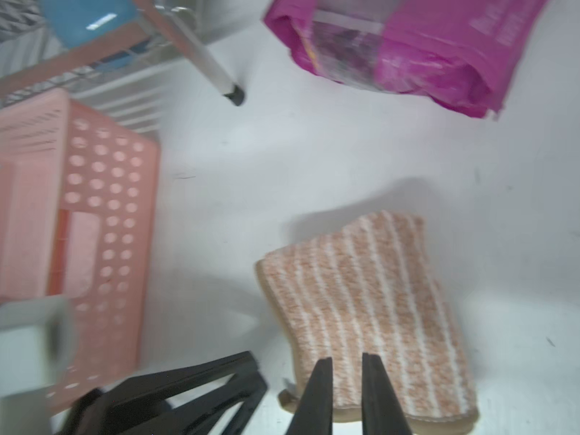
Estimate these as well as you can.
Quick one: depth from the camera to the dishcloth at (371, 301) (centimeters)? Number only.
14.5
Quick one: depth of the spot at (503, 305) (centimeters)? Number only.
13.4
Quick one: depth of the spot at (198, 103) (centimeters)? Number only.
27.8
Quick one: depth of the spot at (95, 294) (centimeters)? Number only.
23.0
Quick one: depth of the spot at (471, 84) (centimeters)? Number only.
12.0
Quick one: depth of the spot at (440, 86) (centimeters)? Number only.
12.8
